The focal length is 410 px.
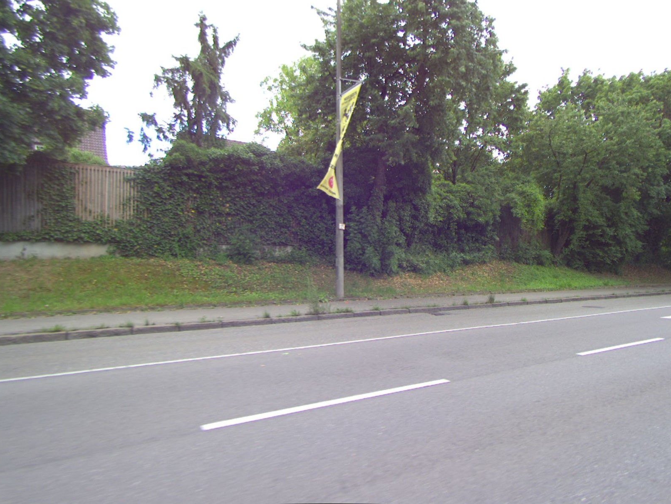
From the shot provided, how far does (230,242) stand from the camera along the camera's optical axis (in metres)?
15.5

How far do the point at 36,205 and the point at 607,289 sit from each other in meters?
23.4

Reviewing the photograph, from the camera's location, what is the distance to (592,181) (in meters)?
26.3

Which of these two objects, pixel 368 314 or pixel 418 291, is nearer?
pixel 368 314

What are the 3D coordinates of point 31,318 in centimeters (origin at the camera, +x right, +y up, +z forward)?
(-676, -142, 914)

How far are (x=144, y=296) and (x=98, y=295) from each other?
114 cm

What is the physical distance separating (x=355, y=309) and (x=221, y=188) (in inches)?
289

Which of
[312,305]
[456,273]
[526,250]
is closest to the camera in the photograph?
[312,305]

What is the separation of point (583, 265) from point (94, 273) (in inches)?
1072

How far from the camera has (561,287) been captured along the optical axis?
69.1 ft

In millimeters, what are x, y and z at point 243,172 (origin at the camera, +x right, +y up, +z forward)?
(-3503, 2913, 15735)

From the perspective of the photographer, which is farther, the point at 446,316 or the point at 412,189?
the point at 412,189

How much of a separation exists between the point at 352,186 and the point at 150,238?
7967 millimetres

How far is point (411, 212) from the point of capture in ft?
60.5

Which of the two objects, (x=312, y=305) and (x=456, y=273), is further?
(x=456, y=273)

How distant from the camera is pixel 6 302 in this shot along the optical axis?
978cm

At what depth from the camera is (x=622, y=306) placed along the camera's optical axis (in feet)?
44.5

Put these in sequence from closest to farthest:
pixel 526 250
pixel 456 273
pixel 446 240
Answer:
pixel 456 273, pixel 446 240, pixel 526 250

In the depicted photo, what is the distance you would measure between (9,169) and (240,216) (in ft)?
23.5

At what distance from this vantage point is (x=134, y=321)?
9.06 m

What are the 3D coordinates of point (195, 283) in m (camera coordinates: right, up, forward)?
(-4.52, -0.96, 13.27)

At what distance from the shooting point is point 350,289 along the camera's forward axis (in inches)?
587

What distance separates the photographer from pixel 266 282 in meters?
14.4
